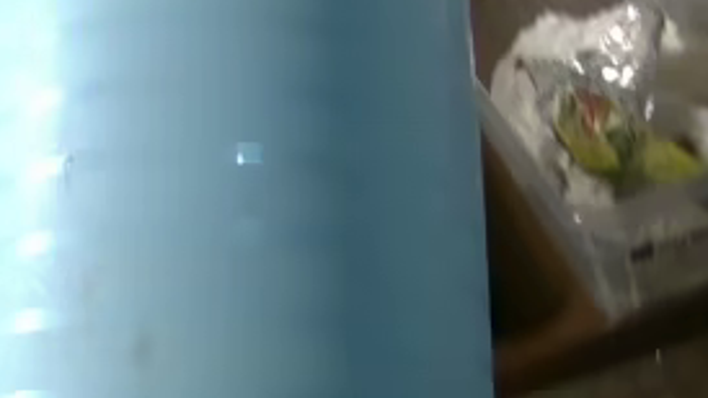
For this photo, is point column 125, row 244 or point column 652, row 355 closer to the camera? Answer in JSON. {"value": "point column 125, row 244"}
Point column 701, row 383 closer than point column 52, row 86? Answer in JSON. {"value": false}
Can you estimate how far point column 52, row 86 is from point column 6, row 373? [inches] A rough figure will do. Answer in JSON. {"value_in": 1}
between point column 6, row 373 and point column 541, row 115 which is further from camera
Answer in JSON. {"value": "point column 541, row 115"}
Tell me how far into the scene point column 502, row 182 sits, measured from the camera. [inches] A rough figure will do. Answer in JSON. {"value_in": 21}
